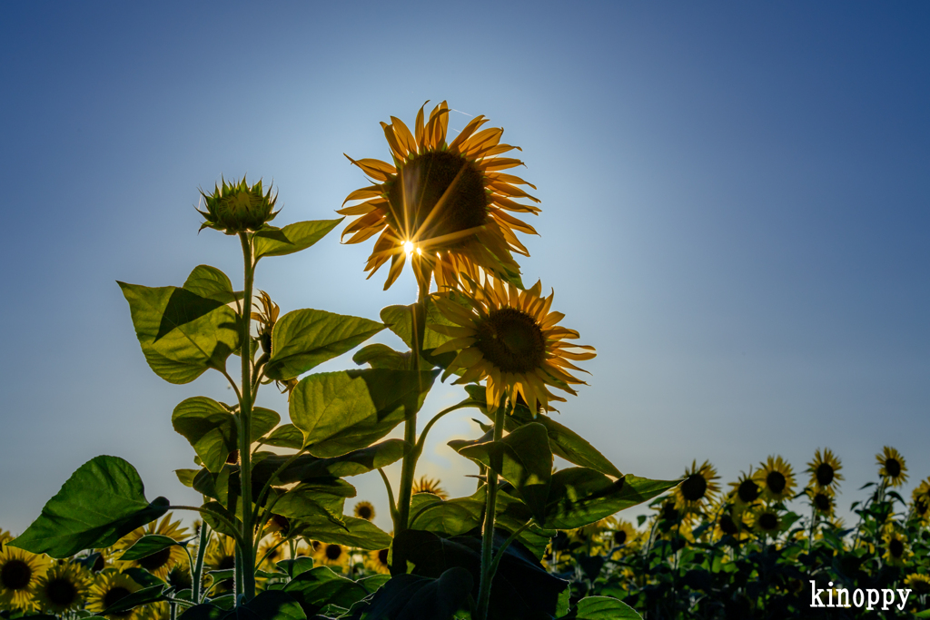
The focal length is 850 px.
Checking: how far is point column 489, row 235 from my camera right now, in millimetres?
About 924 millimetres from the camera.
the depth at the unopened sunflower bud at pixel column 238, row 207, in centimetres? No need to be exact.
81 centimetres.
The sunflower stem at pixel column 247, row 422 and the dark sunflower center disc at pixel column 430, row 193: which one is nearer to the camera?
It's the sunflower stem.
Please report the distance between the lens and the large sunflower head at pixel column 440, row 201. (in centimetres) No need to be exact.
Looks like 92 centimetres.
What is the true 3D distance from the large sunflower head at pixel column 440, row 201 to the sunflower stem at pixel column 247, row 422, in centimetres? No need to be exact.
The distance is about 31 centimetres.
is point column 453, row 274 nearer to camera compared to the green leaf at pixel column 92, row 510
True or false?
False.
